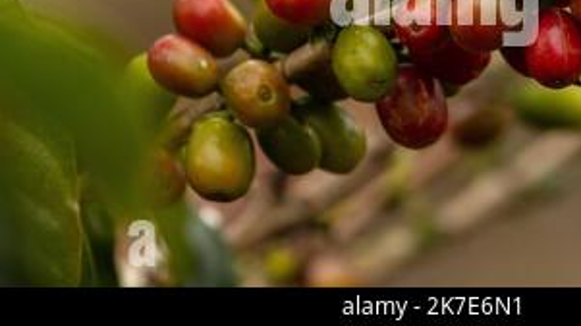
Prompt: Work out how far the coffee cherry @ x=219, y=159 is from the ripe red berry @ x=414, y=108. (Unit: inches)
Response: It comes to 1.4in.

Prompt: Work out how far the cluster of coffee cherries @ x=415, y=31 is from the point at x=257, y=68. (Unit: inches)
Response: It comes to 1.4in.

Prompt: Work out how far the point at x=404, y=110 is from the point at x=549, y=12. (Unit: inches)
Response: It comes to 1.3in.

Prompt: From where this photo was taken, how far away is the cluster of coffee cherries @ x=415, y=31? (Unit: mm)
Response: Roughly 378mm.

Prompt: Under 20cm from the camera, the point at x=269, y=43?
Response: No.

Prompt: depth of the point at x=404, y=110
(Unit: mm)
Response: Roughly 395mm from the viewpoint.

